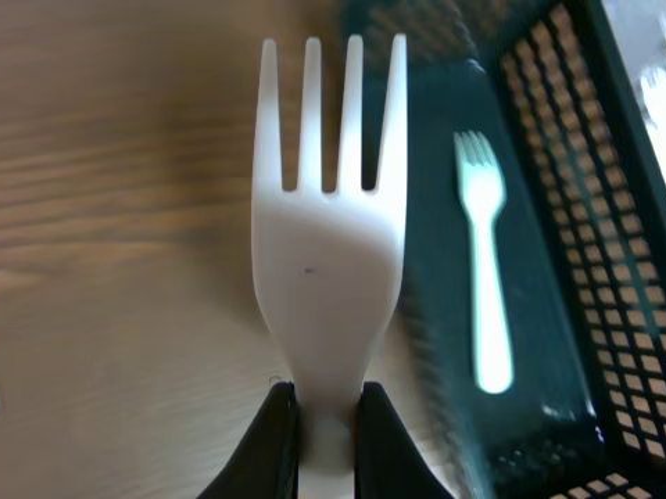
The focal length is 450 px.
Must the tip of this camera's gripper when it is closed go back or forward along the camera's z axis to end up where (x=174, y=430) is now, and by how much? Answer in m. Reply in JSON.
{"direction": "forward", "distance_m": 0.156}

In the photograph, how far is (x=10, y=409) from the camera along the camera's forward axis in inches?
9.46

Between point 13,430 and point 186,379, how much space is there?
9.6cm

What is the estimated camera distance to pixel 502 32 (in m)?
0.27

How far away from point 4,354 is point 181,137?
0.516 ft

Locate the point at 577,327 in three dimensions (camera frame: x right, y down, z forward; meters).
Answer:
(0.150, 0.048, 0.279)

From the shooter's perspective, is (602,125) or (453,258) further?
(453,258)

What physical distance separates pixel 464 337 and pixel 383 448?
0.22 metres

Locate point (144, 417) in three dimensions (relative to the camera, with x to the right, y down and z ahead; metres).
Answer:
(-0.106, 0.095, 0.250)

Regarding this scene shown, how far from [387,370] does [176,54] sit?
0.765 ft

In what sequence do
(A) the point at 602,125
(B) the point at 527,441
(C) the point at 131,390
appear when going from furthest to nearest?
1. (B) the point at 527,441
2. (C) the point at 131,390
3. (A) the point at 602,125

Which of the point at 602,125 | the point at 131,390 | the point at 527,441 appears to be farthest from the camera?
the point at 527,441

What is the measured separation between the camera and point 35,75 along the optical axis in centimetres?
26.2

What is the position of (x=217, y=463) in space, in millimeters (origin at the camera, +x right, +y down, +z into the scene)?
(-66, 122, 252)

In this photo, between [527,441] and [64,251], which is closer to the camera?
[64,251]

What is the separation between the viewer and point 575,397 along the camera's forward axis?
0.921ft

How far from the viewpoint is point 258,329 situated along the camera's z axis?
264mm

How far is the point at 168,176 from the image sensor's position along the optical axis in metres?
0.27

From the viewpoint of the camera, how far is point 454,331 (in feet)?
0.90

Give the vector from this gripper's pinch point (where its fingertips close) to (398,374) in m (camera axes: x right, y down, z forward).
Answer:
(0.043, 0.042, 0.177)

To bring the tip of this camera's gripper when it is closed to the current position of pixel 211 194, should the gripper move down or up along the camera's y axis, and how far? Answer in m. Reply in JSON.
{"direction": "up", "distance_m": 0.067}

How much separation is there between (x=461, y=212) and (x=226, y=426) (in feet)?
0.62

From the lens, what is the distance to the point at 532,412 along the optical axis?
276 millimetres

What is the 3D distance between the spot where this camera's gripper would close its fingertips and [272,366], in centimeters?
17.4

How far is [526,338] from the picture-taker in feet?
0.92

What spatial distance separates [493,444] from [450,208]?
145 millimetres
